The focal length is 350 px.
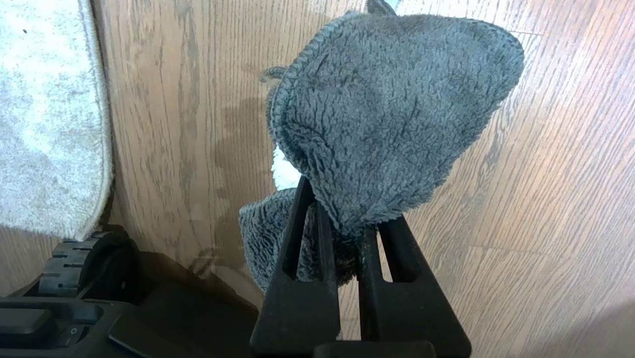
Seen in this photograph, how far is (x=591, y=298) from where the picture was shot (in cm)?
55.2

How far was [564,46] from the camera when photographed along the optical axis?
41.5cm

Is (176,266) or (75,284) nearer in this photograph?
(75,284)

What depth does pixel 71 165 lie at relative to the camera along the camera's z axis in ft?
1.507

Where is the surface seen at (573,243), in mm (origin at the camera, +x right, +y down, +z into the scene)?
(380, 96, 519)

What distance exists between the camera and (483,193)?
0.490 meters

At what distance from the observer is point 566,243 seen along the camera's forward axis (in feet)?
1.703

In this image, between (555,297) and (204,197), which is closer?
(204,197)

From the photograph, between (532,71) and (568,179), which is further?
(568,179)

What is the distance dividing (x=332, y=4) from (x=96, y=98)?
12.29 inches

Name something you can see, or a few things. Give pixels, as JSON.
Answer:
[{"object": "dark grey-green fluffy cloth", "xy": [391, 108]}]

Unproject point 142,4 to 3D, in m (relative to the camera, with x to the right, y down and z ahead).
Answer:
(-0.203, -0.202, 0.399)

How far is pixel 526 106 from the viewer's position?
442 millimetres

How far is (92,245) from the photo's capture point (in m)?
0.443

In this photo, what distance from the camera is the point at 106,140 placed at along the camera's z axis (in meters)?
0.455

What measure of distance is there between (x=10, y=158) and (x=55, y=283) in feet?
0.627

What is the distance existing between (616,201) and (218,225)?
56.8cm

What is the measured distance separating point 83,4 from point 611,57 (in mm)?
618
